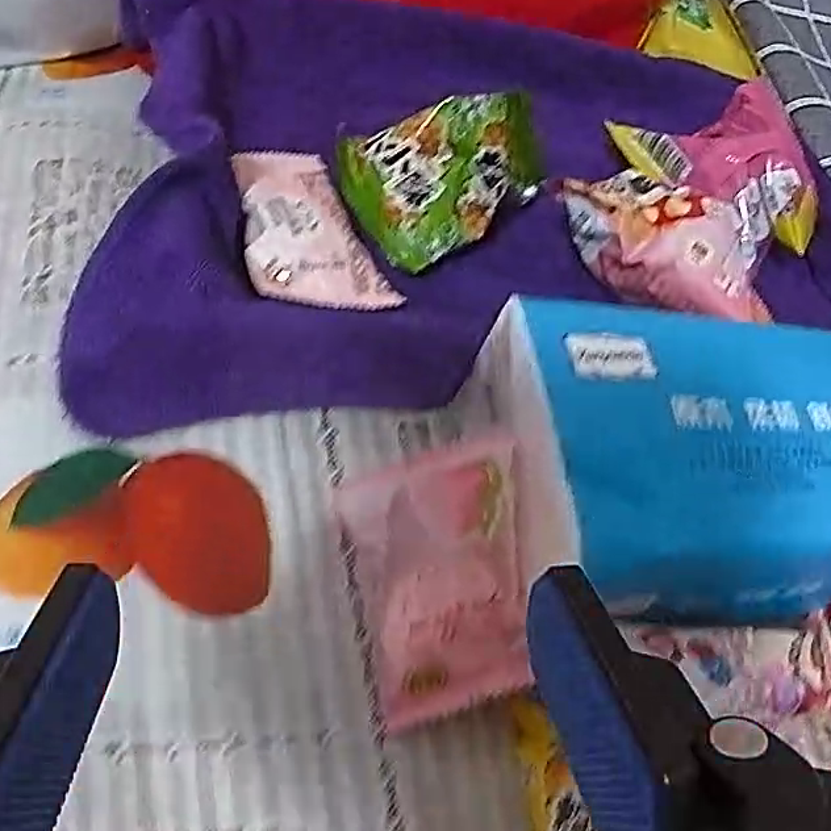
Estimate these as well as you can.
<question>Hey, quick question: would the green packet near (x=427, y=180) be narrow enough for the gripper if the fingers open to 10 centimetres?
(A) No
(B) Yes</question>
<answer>(B) Yes</answer>
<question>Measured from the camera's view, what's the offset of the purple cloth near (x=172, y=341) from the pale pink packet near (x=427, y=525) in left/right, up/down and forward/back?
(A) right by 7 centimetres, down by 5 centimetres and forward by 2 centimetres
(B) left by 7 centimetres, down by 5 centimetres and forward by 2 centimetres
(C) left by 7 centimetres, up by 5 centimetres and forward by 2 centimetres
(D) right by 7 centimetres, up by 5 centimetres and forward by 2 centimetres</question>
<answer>(C) left by 7 centimetres, up by 5 centimetres and forward by 2 centimetres</answer>
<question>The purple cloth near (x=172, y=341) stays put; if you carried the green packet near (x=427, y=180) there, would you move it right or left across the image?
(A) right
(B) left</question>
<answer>(B) left</answer>
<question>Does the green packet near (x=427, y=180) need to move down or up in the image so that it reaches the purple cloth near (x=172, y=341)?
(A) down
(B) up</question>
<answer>(A) down</answer>
